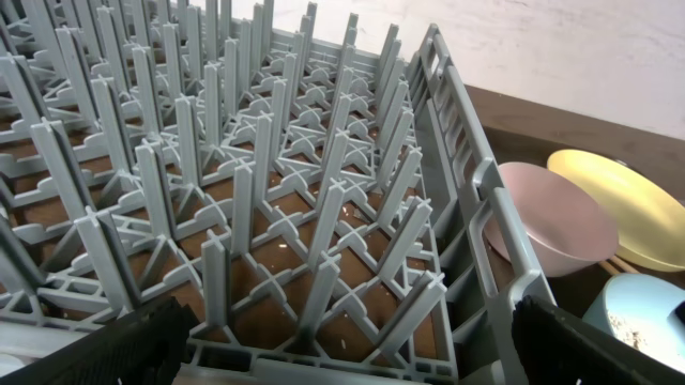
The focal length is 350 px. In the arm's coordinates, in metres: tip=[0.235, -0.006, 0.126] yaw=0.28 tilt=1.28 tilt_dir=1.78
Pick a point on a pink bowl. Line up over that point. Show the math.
Pink bowl: at (557, 219)
Spot straight below the gripper: below the picture
Gap right in the picture: about 0.246 m
Gap up in the picture: about 0.189 m
Picture right, in the arm's axes = (cos(yaw), sin(yaw)) = (cos(0.28), sin(0.28)) = (0.961, 0.276)
Picture up, in the arm's axes = (-sin(yaw), cos(yaw)) = (-0.276, 0.961)
Move = gap right * picture right + gap up * picture up = 0.246 * (0.961, 0.276) + 0.189 * (-0.276, 0.961) = (0.184, 0.250) m
New position = tip + move = (0.235, -0.006) + (0.184, 0.250) = (0.419, 0.244) m
Distance to move = sqrt(0.184^2 + 0.250^2) = 0.310 m
Lined up to begin with (within 0.02 m)? 0.310 >= 0.02, so no
